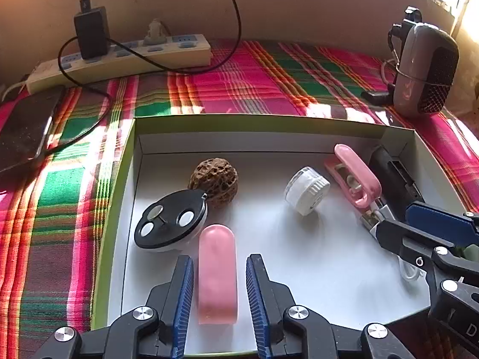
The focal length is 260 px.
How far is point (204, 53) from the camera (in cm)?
29.8
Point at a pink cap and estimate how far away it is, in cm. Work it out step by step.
Position in the image: (216, 273)
Edges: (197, 274), (236, 274)
Apparent size = 236 - 197 = 39 px
Actual size: about 1.8 cm
Distance from the camera = focal length * actual size / apparent size = 260 * 1.8 / 39 = 12.0 cm
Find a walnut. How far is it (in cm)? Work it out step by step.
Position in the image: (214, 176)
Edges: (197, 165), (233, 196)
Apparent size = sqrt((233 - 197)^2 + (196 - 165)^2) = 48 px
Actual size: about 2.9 cm
Distance from the camera = focal length * actual size / apparent size = 260 * 2.9 / 48 = 15.7 cm
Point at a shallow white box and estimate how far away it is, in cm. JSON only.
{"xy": [128, 179], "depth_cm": 15.6}
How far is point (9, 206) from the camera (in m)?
0.160
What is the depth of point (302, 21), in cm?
38.5
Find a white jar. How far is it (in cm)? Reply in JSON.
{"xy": [306, 190], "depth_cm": 15.0}
